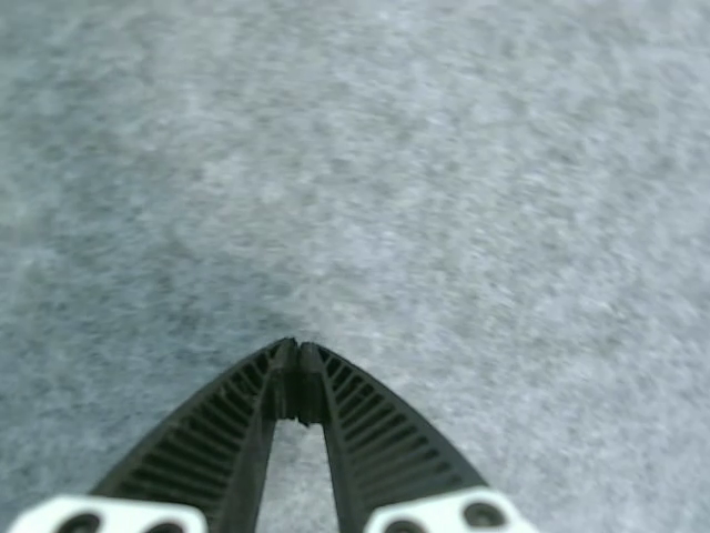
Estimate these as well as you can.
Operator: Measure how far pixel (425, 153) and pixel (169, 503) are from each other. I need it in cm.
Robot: 10.9 cm
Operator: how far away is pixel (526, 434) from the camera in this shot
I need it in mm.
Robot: 139 mm
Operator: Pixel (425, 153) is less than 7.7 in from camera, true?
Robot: yes
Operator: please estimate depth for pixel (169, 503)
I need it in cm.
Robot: 7.8 cm
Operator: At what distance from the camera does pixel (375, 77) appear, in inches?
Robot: 5.9 in
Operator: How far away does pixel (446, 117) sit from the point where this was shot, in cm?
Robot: 14.9 cm
